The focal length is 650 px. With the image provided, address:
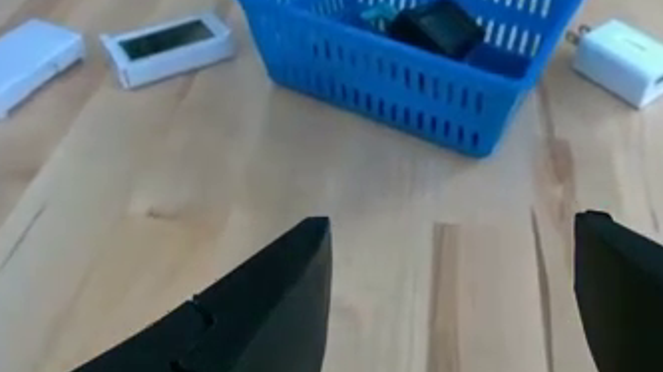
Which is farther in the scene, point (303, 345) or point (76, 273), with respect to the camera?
point (76, 273)

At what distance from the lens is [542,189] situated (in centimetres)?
29.4

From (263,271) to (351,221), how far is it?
199mm

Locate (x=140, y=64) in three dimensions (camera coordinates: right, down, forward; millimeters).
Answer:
(-97, -63, 342)

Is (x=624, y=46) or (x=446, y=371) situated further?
(x=624, y=46)

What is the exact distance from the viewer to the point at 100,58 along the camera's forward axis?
0.37 metres

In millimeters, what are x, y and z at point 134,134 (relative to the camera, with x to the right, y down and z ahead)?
(-94, -26, 324)

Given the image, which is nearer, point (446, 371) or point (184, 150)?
point (446, 371)

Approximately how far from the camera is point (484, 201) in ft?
0.95

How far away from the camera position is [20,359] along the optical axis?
0.24 m

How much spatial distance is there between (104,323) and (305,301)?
185 millimetres

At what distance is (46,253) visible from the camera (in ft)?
0.90

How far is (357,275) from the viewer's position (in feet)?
0.87

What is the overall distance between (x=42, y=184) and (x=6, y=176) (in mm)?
17

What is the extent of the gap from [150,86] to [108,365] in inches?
11.86

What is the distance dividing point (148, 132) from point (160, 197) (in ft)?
0.15

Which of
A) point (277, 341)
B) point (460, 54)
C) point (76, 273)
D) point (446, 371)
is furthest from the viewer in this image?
point (460, 54)

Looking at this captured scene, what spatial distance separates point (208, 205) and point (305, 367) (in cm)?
20.8

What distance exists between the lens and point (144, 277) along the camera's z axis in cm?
26.5

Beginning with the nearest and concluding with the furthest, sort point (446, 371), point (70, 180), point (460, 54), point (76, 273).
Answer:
point (446, 371) < point (76, 273) < point (70, 180) < point (460, 54)

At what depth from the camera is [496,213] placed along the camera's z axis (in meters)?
0.28

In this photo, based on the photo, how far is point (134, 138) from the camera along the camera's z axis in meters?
0.32

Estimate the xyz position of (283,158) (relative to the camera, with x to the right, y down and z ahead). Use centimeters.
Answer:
(-2.2, -1.4, 31.1)
